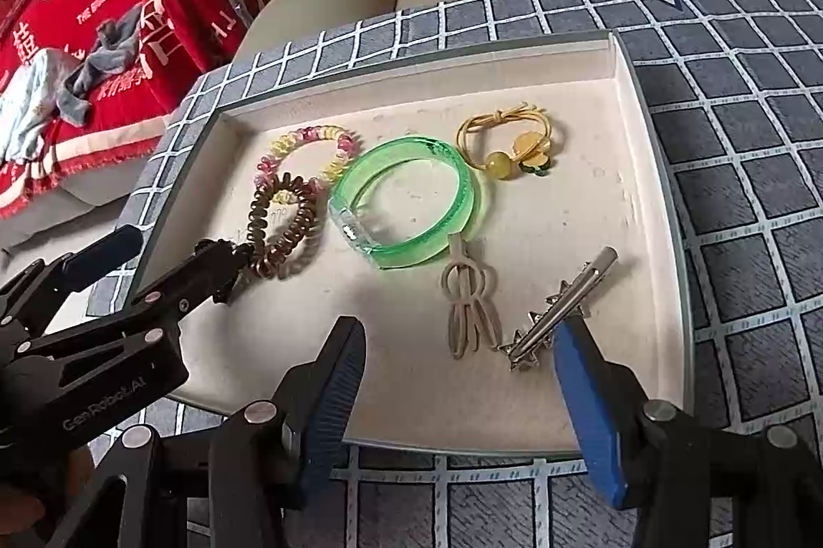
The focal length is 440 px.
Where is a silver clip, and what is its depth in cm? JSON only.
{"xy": [523, 349], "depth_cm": 16.7}
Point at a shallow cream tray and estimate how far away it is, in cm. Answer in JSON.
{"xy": [606, 191], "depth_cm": 20.3}
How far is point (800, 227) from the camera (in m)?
0.163
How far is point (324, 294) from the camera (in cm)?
21.2
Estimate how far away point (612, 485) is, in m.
0.065
